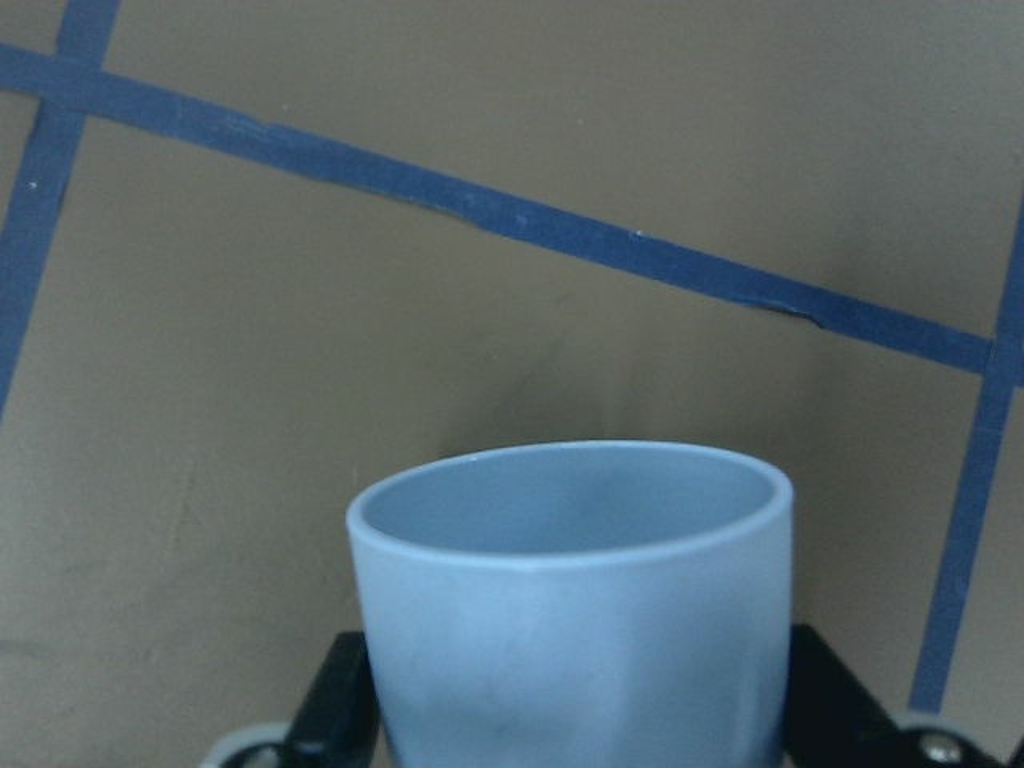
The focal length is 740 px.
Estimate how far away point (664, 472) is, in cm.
16.9
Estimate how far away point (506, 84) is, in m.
0.17
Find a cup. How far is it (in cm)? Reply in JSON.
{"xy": [573, 600], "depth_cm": 10.9}
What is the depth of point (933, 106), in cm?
19.3
